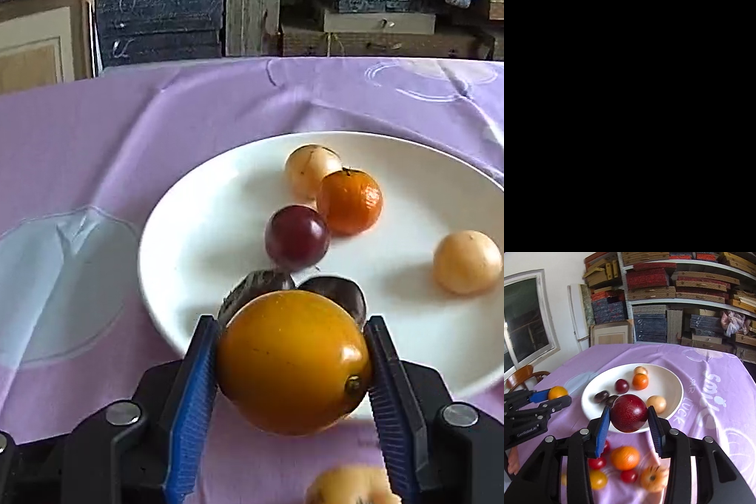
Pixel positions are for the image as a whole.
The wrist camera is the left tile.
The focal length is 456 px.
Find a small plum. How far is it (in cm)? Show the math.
Position in the image: (297, 236)
Opposite edges: (266, 252), (325, 224)
Apparent size = sqrt((325 - 266)^2 + (252 - 224)^2) = 65 px
Actual size ≈ 4.0 cm
Depth = focal length * actual size / apparent size = 456 * 4.0 / 65 = 28.1 cm
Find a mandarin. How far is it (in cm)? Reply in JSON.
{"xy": [348, 202], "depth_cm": 30.0}
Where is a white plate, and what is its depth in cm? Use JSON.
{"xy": [439, 168], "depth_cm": 35.1}
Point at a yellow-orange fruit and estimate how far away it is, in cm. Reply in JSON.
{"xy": [295, 361], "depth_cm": 9.8}
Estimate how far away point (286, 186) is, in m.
0.357
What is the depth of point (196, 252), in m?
0.300
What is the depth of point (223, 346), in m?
0.106
